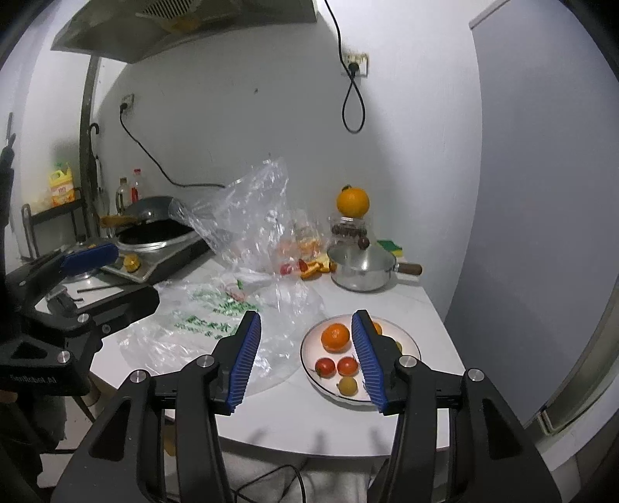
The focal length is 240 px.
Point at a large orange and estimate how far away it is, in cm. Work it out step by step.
Pixel: (353, 201)
Endpoints: (336, 199), (369, 205)
Span in the image = √((369 − 336)² + (205 − 199)²) = 34 px
Real span ≈ 9.5 cm
Distance from the camera = focal length × real span ÷ span in the image = 240 × 9.5 ÷ 34 = 67.1 cm
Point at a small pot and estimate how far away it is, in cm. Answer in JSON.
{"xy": [351, 273], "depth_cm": 50.8}
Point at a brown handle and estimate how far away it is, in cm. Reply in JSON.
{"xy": [405, 267], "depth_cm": 52.4}
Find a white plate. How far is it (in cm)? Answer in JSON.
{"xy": [312, 350], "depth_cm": 33.7}
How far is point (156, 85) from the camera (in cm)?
67.6
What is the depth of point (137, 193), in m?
0.762
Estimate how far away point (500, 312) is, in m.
0.403
